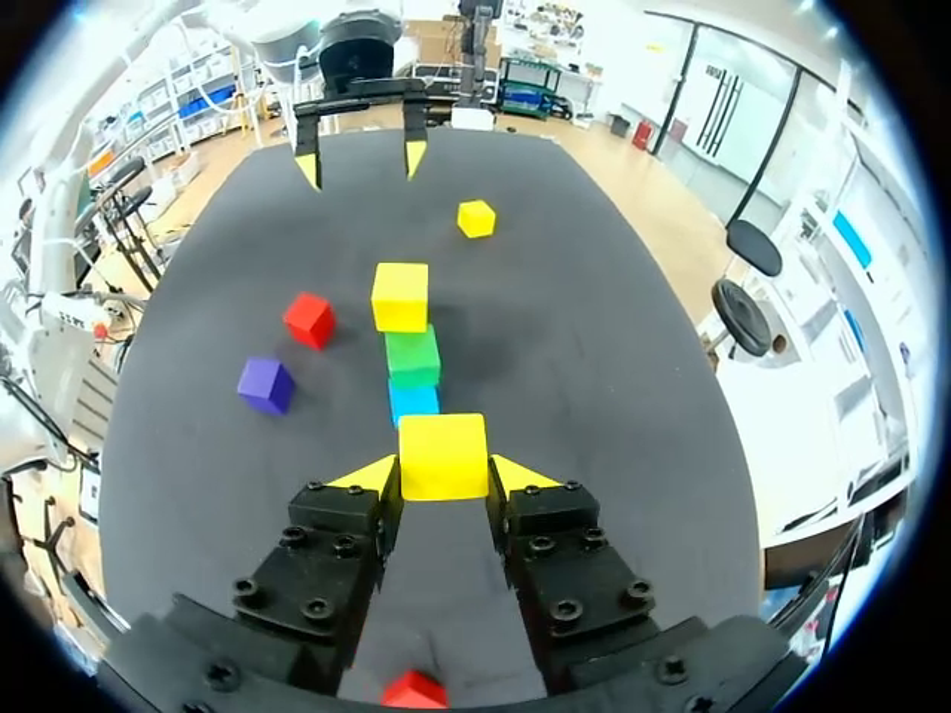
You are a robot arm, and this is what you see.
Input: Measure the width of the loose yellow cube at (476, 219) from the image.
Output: roughly 4.5 cm
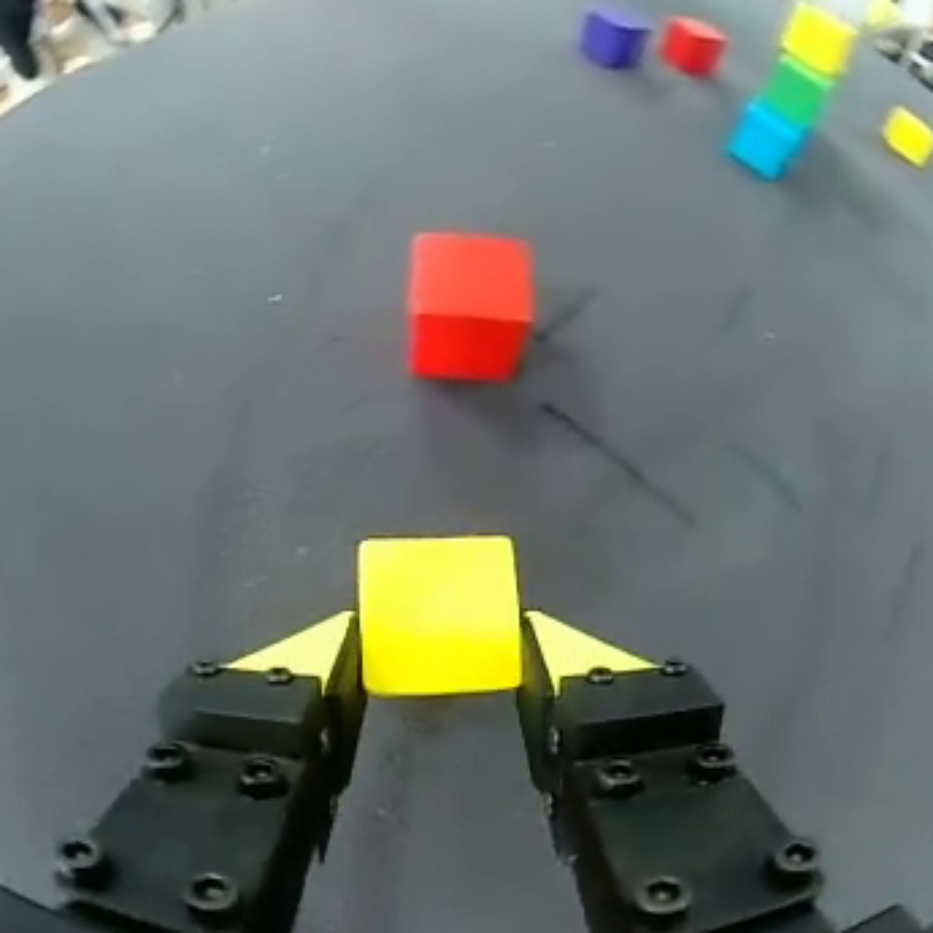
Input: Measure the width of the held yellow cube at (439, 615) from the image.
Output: roughly 3.0 cm
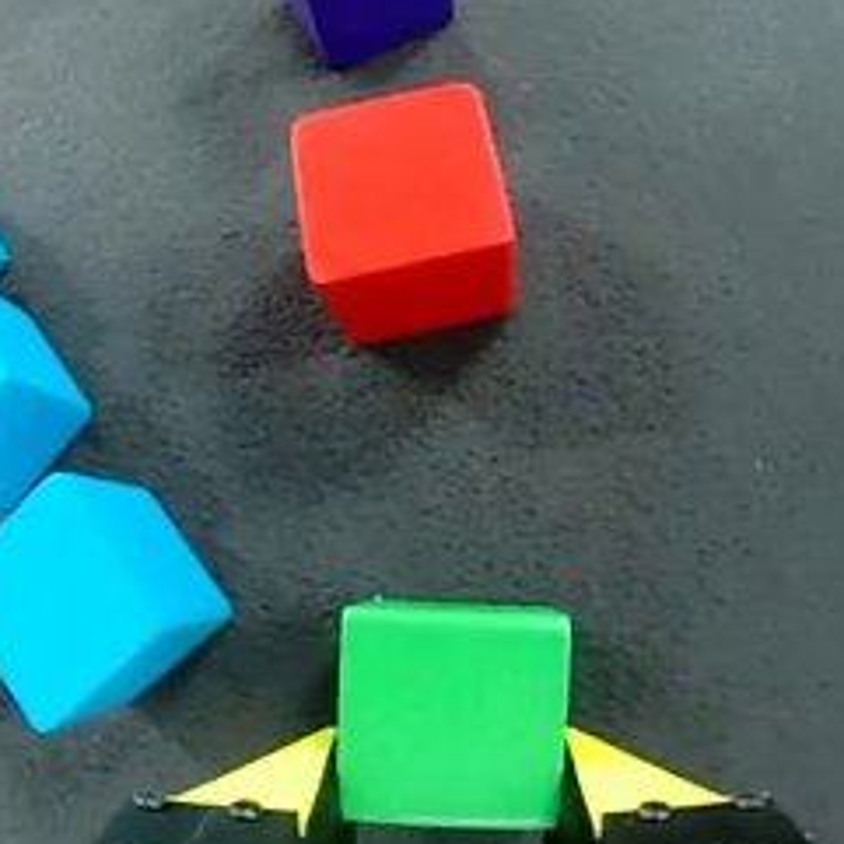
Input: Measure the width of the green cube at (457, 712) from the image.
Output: roughly 3.0 cm
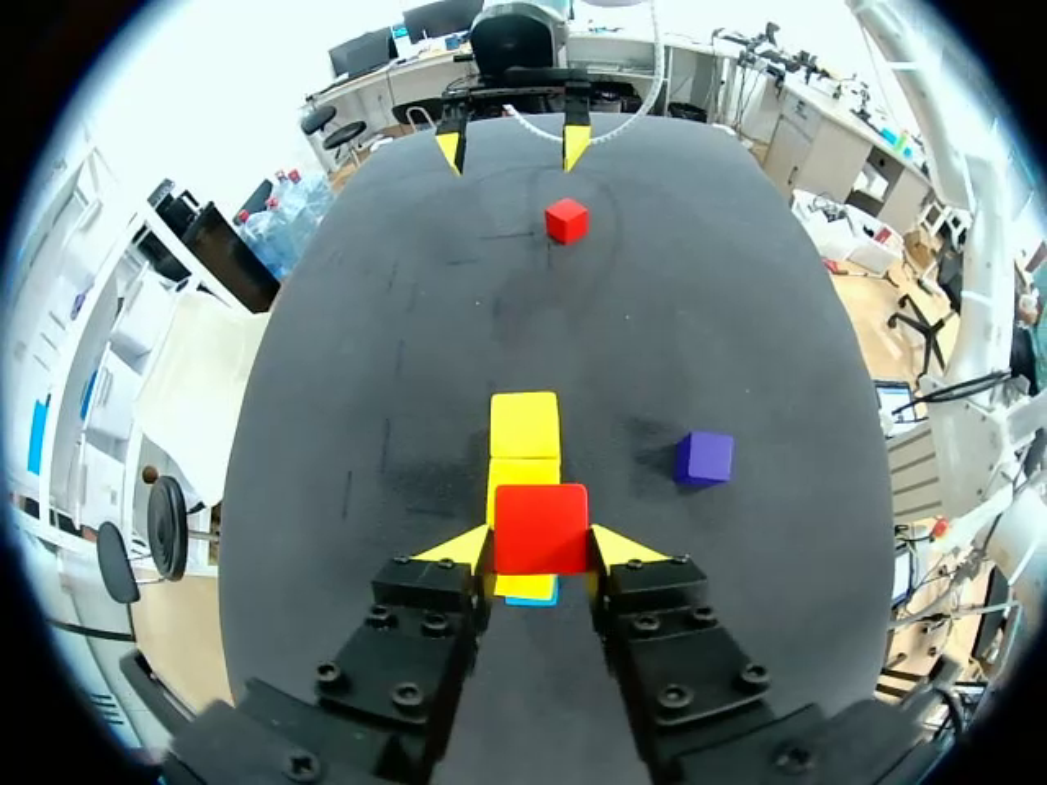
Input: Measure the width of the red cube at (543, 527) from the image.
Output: roughly 3.1 cm
